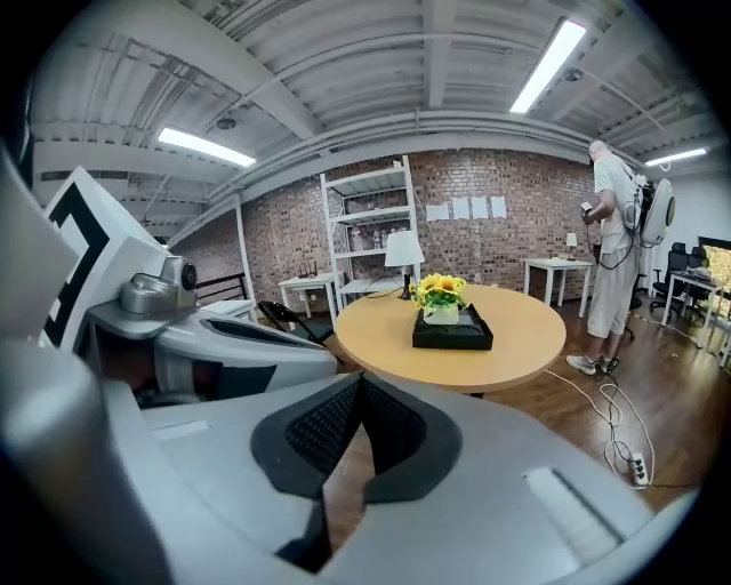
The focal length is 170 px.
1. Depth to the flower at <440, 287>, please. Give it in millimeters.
about 530mm
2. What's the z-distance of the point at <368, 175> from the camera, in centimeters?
about 164cm
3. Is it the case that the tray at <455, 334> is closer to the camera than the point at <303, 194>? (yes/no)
yes
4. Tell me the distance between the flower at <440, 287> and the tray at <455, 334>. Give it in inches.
about 7in
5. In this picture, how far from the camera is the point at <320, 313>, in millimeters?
about 2960mm
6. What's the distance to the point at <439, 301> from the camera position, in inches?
about 20in
